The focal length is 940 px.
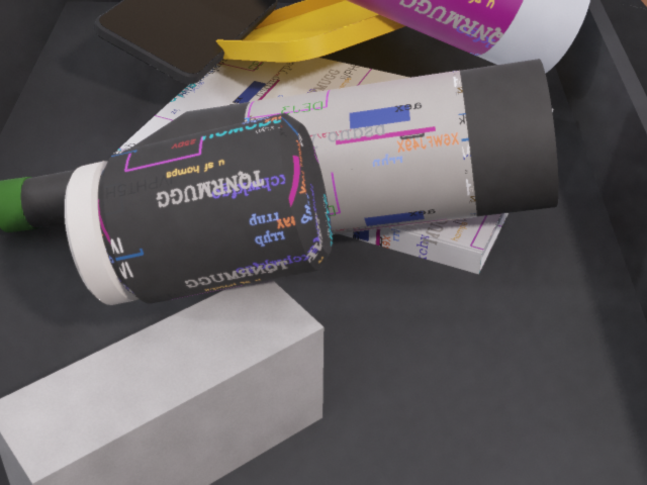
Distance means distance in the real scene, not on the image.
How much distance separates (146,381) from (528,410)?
181 mm

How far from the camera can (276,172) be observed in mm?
374

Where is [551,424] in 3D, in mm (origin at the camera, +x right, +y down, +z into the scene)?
(104, 84, 436)

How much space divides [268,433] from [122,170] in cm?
13.2

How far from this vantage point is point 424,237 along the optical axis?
0.517m

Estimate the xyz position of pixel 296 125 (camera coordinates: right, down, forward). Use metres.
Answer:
(-0.011, -0.049, 0.394)

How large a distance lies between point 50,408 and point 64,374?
1.8 centimetres

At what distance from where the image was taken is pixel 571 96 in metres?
0.644

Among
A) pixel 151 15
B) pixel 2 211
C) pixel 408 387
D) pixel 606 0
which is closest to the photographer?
pixel 408 387

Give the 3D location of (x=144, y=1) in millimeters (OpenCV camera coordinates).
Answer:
(-120, -161, 627)

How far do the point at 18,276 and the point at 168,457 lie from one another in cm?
18.1

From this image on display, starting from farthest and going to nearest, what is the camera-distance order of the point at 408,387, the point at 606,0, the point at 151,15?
the point at 606,0 > the point at 151,15 > the point at 408,387

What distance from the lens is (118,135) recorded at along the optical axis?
0.618 metres

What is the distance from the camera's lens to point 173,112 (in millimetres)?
612

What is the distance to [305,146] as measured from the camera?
40.3 centimetres

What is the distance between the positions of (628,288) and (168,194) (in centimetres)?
26.2

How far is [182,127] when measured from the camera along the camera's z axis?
0.487 meters

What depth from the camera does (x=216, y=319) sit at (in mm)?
403

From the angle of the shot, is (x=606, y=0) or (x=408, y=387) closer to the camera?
(x=408, y=387)

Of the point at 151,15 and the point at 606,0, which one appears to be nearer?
the point at 151,15

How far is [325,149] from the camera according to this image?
1.527 ft

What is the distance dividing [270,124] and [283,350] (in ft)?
0.306

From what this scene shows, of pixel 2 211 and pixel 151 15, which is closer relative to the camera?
pixel 2 211
